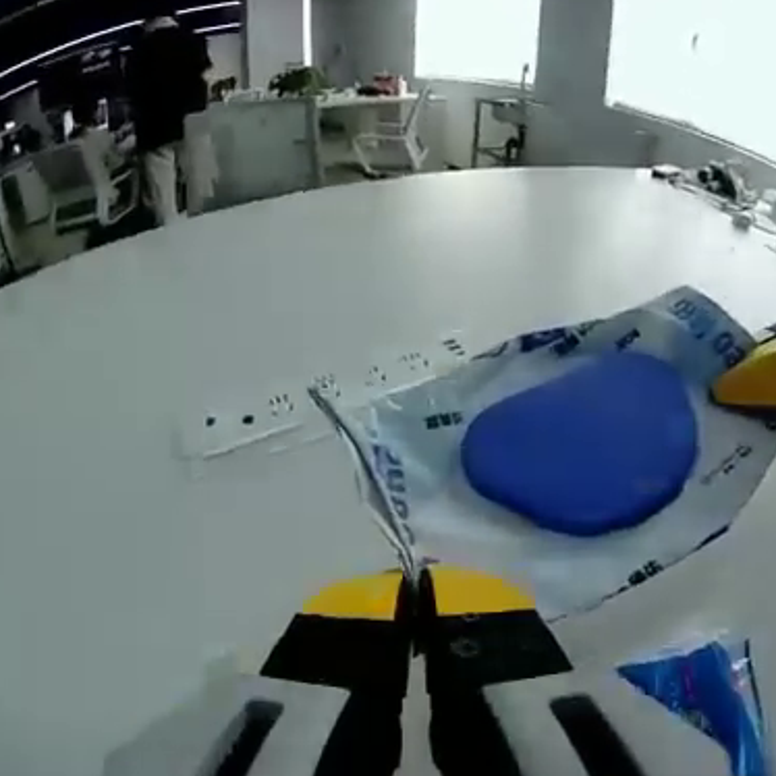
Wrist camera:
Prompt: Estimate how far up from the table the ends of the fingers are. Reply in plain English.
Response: The tips are 12.7 cm up.

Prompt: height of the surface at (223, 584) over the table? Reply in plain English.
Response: It's 0.0 cm up.

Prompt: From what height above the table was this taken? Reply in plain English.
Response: The camera is at 24.6 cm.

